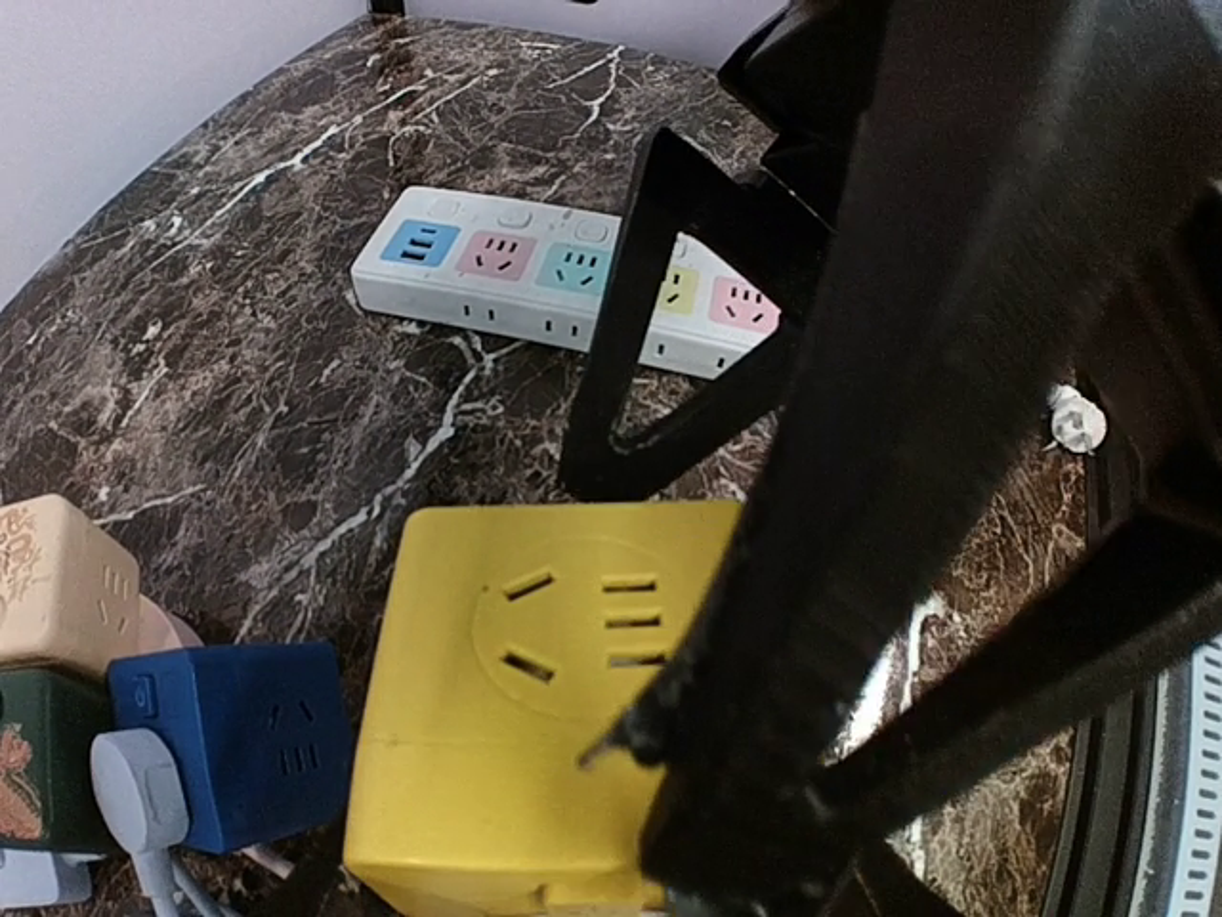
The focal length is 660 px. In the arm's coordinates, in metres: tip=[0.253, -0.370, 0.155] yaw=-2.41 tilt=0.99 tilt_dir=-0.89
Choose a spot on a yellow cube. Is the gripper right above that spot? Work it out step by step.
Yellow cube: at (531, 616)
Where the gripper would land: (610, 808)
Offset right in the picture ≈ -0.012 m
Offset up in the picture ≈ 0.026 m
Picture right, in the arm's axes = (cos(yaw), sin(yaw)) = (cos(-2.41), sin(-2.41)) = (-0.744, -0.668)
Picture up, in the arm's axes = (-sin(yaw), cos(yaw)) = (0.668, -0.744)
Move = offset right × picture right + offset up × picture up = -0.012 × (-0.744, -0.668) + 0.026 × (0.668, -0.744) = (0.026, -0.011) m
Target = tip + move = (0.253, -0.370) + (0.026, -0.011) = (0.279, -0.381) m
Distance to move = √(0.026² + (-0.011)²) = 0.028 m
Lined up (within 0.02 m)? 0.028 ≥ 0.02, so no
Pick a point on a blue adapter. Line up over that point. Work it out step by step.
Blue adapter: at (252, 717)
Where the gripper would land: (610, 808)
Offset right in the picture ≈ -0.095 m
Offset up in the picture ≈ 0.021 m
Picture right, in the arm's axes = (cos(yaw), sin(yaw)) = (cos(-2.41), sin(-2.41)) = (-0.744, -0.668)
Picture up, in the arm's axes = (-sin(yaw), cos(yaw)) = (0.668, -0.744)
Move = offset right × picture right + offset up × picture up = -0.095 × (-0.744, -0.668) + 0.021 × (0.668, -0.744) = (0.085, 0.048) m
Target = tip + move = (0.253, -0.370) + (0.085, 0.048) = (0.338, -0.322) m
Distance to move = √(0.085² + 0.048²) = 0.098 m
Lined up to begin with (within 0.02 m)? 0.098 ≥ 0.02, so no
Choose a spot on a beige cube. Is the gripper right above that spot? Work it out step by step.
Beige cube: at (69, 581)
Where the gripper would land: (610, 808)
Offset right in the picture ≈ -0.174 m
Offset up in the picture ≈ 0.054 m
Picture right, in the arm's axes = (cos(yaw), sin(yaw)) = (cos(-2.41), sin(-2.41)) = (-0.744, -0.668)
Picture up, in the arm's axes = (-sin(yaw), cos(yaw)) = (0.668, -0.744)
Move = offset right × picture right + offset up × picture up = -0.174 × (-0.744, -0.668) + 0.054 × (0.668, -0.744) = (0.166, 0.076) m
Target = tip + move = (0.253, -0.370) + (0.166, 0.076) = (0.419, -0.294) m
Distance to move = √(0.166² + 0.076²) = 0.183 m
Lined up (within 0.02 m)? 0.183 ≥ 0.02, so no
